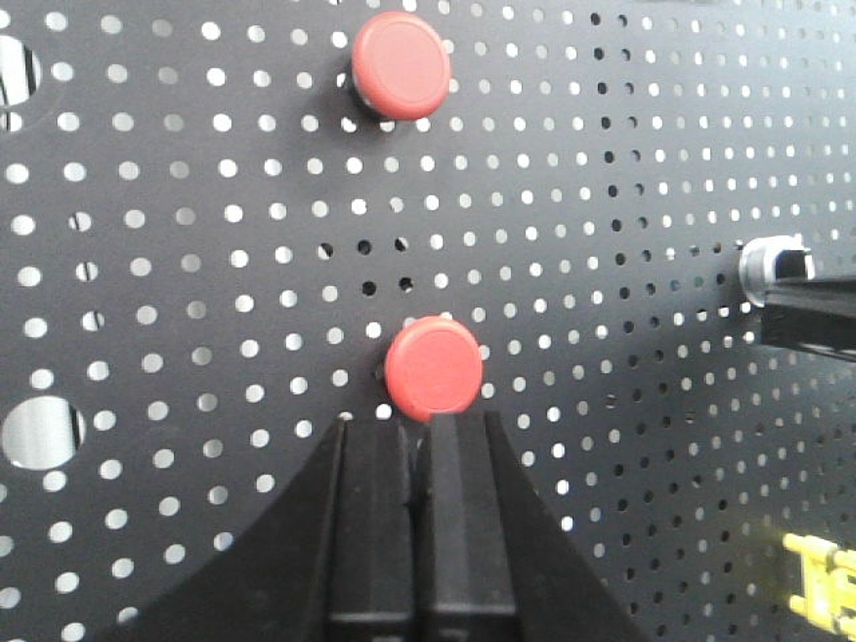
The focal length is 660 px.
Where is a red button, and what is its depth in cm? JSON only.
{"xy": [432, 368], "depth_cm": 23.9}
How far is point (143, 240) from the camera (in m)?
0.215
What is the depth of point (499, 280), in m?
0.275
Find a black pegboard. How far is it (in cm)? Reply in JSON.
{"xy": [571, 207], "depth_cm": 29.2}
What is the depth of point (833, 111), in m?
0.379
